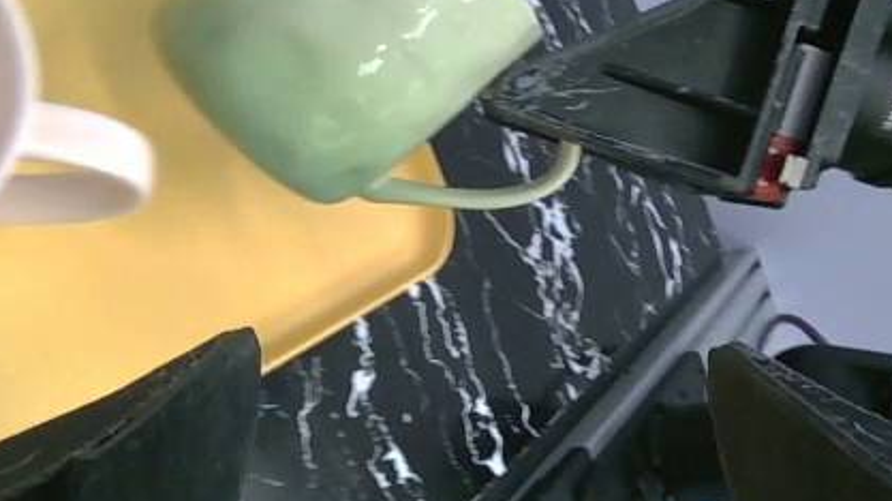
Is this statement false or true: the mug at pixel (349, 13) is not to the right of the handle at pixel (112, 161)?
=> false
In a horizontally flipped copy of this photo, is the handle at pixel (112, 161) to the left or right of the mug at pixel (349, 13)?
=> right
